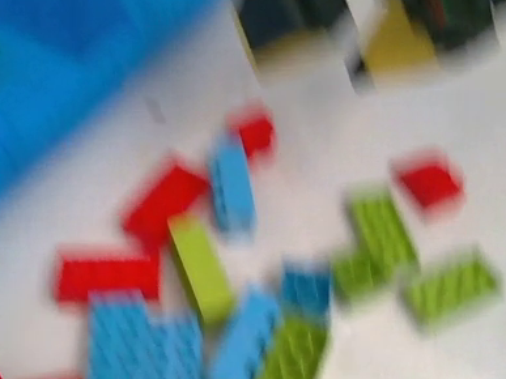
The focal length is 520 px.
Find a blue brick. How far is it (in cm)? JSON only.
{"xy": [247, 339], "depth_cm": 28.7}
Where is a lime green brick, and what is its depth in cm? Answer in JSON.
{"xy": [205, 284], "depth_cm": 30.2}
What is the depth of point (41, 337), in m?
0.310
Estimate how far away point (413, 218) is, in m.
0.379
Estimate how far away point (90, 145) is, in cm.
39.2
